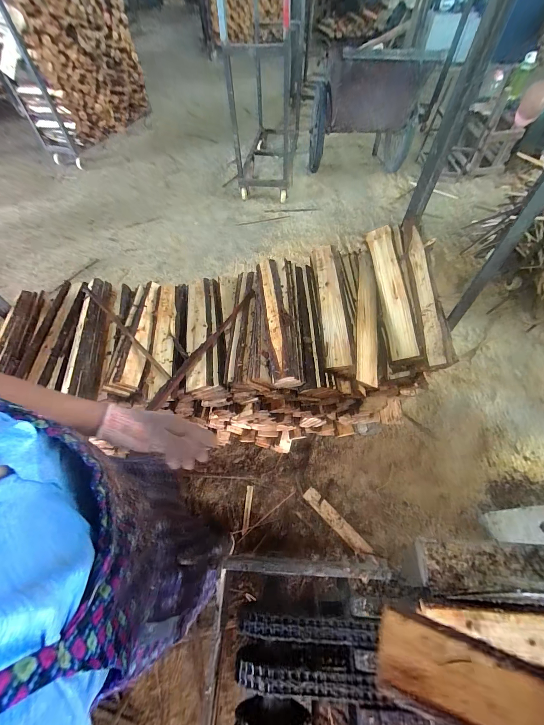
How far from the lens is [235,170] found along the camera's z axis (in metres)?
2.344

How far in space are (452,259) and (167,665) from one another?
2.769m

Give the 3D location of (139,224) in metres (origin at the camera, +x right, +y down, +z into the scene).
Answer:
(-0.965, -1.005, 2.059)

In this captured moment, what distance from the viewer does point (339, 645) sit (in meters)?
0.430

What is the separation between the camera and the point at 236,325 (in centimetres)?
89.2

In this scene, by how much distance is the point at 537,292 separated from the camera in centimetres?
169.5

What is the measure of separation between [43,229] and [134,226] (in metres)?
0.664

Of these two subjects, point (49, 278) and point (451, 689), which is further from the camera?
point (49, 278)

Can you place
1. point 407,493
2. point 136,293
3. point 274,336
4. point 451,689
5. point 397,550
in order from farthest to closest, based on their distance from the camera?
point 407,493 → point 397,550 → point 136,293 → point 274,336 → point 451,689

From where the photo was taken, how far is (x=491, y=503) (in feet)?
4.046

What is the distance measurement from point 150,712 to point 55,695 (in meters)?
1.279

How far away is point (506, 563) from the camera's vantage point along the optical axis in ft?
1.451

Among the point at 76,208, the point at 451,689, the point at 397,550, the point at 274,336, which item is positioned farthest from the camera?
the point at 76,208

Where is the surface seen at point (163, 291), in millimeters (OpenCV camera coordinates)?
(-380, -248, 990)

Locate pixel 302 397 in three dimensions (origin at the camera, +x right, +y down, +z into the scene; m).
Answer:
(0.088, 0.102, 0.820)

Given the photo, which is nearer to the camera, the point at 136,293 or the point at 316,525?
the point at 136,293

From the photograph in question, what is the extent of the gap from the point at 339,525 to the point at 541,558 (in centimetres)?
84.6

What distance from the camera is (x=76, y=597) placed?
0.644ft

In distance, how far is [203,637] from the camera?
1.035 meters

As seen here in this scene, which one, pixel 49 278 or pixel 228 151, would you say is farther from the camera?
pixel 228 151

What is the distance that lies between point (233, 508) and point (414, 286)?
1146 millimetres

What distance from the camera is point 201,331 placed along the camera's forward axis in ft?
2.976

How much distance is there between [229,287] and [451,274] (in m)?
1.854
